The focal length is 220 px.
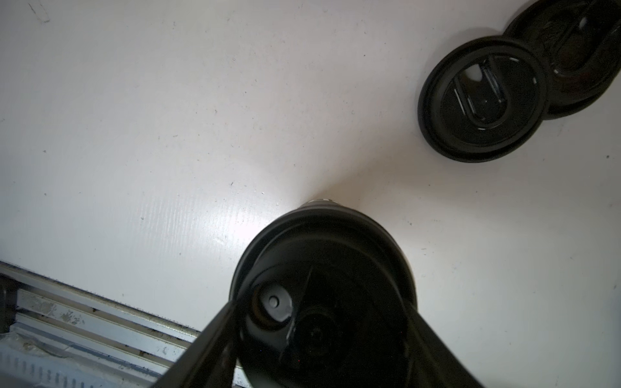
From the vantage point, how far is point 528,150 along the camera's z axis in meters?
0.19

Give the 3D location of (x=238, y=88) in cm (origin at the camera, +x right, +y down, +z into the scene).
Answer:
(-7.6, -8.9, 20.6)

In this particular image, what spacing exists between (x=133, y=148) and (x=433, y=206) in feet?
0.99

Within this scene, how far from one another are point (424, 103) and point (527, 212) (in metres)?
0.13

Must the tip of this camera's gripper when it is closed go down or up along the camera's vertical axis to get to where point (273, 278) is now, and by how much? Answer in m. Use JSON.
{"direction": "up", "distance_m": 0.018}

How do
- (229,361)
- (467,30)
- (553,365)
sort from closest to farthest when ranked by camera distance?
(229,361) → (467,30) → (553,365)

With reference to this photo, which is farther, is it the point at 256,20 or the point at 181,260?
the point at 181,260

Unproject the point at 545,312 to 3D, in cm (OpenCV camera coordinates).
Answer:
(21.5, 11.0, 20.6)

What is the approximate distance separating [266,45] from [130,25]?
0.14 metres

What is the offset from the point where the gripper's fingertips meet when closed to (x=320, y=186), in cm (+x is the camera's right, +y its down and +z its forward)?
(0.3, -5.2, 11.6)

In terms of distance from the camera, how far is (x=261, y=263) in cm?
8.8

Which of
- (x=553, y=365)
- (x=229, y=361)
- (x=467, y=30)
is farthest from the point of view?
(x=553, y=365)

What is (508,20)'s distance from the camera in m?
0.18

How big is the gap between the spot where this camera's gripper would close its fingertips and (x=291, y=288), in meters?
0.02

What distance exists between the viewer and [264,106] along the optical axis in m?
0.21

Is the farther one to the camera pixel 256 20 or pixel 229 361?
pixel 256 20

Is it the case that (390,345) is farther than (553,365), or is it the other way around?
(553,365)

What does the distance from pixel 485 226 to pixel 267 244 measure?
0.20m

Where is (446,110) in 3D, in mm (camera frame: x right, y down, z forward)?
(100, -57, 171)

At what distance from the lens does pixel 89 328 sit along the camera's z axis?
251 millimetres

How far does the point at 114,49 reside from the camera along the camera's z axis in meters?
0.21

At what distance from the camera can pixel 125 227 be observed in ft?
0.77

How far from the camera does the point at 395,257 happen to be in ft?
0.31

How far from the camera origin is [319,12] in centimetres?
19.2

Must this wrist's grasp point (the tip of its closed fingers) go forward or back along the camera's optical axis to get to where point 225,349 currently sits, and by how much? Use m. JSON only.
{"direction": "back", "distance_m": 0.028}

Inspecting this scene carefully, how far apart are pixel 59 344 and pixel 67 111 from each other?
0.25 metres

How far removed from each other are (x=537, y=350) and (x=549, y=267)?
8.0cm
